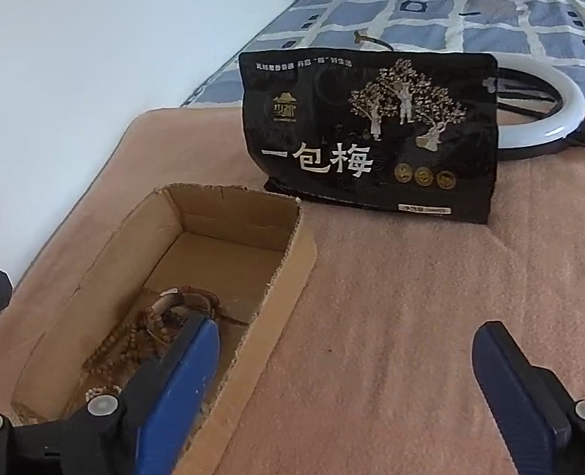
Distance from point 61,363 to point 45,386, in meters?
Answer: 0.026 meters.
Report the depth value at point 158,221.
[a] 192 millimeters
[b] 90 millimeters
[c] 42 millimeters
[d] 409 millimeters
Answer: [d]
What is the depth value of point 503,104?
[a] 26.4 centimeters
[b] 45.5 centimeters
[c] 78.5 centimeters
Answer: [b]
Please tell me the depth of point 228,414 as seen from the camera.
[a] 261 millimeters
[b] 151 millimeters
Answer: [a]
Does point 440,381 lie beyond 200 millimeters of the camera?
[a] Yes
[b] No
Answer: [a]
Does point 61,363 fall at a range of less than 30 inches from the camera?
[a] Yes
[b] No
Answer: [a]
